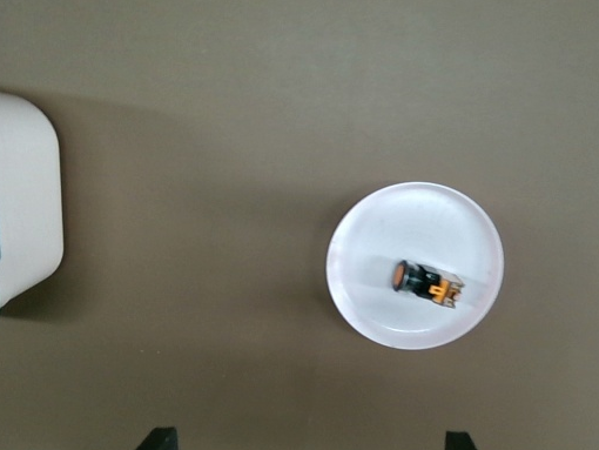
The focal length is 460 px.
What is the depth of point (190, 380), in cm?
55.9
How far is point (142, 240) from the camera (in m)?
0.507
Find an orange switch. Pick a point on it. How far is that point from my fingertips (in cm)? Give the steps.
Where the fingertips would meet: at (315, 442), depth ≈ 16.4 cm
Orange switch: at (426, 282), depth ≈ 46.4 cm
Ahead = object depth − fingertip depth = 46.4 − 16.4 = 30.0 cm
Right of the fingertips ≈ 9.3 cm
Down from the fingertips ≈ -5.4 cm
Total distance = √(ahead² + right² + down²) = √(30.0² + 9.3² + (-5.4)²) = 31.9 cm
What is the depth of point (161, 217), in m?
0.498
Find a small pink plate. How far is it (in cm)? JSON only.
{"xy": [437, 217], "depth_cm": 47.8}
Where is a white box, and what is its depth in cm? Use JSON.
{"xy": [8, 203], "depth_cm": 38.4}
